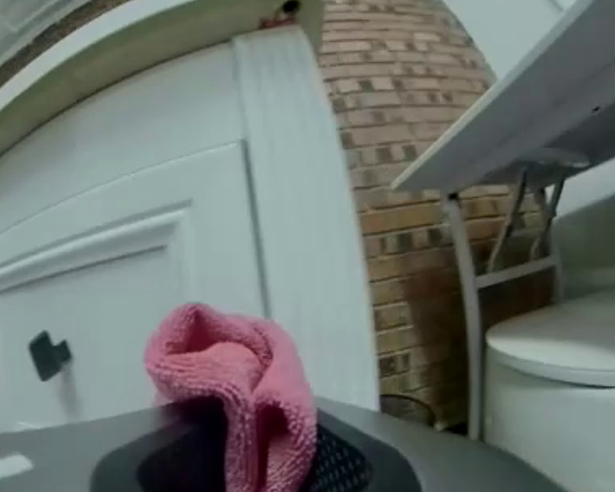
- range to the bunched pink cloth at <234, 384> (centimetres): 7
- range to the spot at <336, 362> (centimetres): 11
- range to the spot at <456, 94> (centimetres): 72
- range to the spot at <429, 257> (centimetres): 64
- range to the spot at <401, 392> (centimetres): 58
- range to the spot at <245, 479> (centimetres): 7
